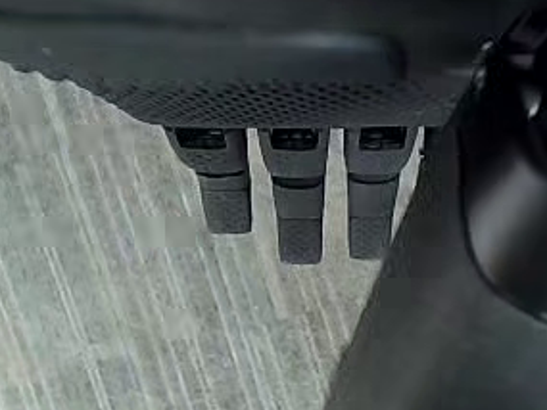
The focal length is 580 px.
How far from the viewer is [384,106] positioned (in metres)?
0.080

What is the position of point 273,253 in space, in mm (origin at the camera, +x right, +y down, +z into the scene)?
(1, 47, 556)

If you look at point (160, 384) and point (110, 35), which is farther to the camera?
point (160, 384)

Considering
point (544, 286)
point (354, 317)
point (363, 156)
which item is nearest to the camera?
point (544, 286)

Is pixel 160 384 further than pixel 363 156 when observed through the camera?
Yes

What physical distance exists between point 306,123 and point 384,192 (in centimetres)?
6.9

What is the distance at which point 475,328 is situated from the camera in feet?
0.196

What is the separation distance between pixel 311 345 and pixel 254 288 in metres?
0.078

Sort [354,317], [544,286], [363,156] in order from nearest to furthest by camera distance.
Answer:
[544,286] < [363,156] < [354,317]

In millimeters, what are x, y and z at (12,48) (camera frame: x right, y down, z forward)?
(-28, -17, 68)

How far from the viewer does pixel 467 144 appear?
60 millimetres

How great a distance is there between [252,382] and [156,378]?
0.097m

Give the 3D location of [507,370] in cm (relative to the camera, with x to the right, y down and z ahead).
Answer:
(2.5, 1.8, 6.0)

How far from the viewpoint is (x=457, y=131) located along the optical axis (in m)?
0.062

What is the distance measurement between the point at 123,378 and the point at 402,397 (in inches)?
22.50

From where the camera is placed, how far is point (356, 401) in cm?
7.4

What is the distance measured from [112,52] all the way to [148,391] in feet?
1.868

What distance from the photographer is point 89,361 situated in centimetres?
60.1

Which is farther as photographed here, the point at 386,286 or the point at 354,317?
the point at 354,317

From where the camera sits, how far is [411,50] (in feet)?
0.206

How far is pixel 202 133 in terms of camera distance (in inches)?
4.93

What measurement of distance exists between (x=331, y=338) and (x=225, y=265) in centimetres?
12.3

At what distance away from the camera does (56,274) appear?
604mm
